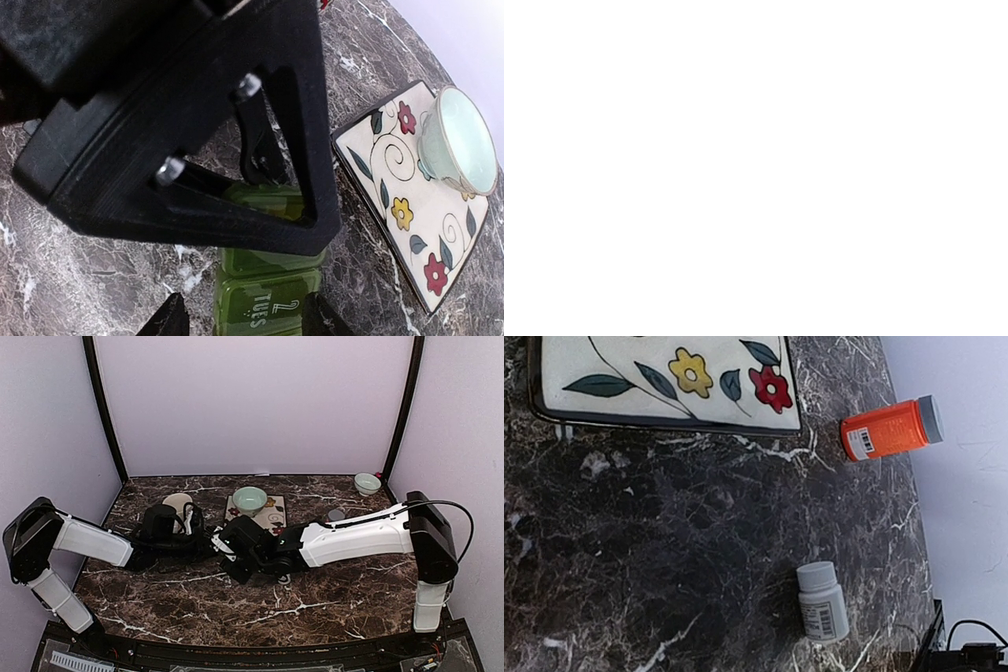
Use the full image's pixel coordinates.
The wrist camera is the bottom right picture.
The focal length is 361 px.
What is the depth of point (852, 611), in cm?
34.9
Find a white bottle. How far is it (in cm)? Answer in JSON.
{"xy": [820, 601], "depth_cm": 25.4}
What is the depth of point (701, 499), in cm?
20.7
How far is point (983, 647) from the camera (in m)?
0.484
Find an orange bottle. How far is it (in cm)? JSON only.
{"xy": [890, 429], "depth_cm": 36.1}
